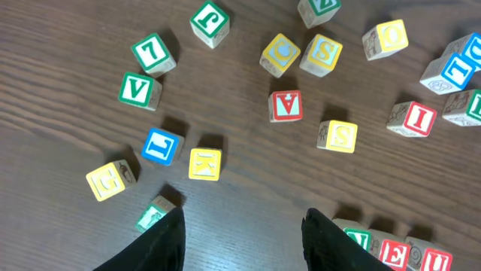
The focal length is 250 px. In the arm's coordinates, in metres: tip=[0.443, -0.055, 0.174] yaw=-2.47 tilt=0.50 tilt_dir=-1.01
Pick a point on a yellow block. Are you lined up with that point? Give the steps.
Yellow block: at (204, 165)
Spot straight below the gripper: (231, 171)
Error right in the picture ≈ -0.027 m
Error up in the picture ≈ 0.010 m
Picture right, in the arm's axes = (cos(yaw), sin(yaw)) = (cos(-2.47), sin(-2.47)) = (-0.783, -0.622)
Picture up, in the arm's axes = (-sin(yaw), cos(yaw)) = (0.622, -0.783)
Move = error right · picture right + error up · picture up = -0.027 · (-0.783, -0.622) + 0.010 · (0.622, -0.783) = (0.027, 0.009) m
Goal = tip + move = (0.443, -0.055) + (0.027, 0.009) = (0.470, -0.046) m
Distance to move = √(0.027² + 0.009²) = 0.028 m
Lined up (within 0.02 m)? 0.028 ≥ 0.02, so no
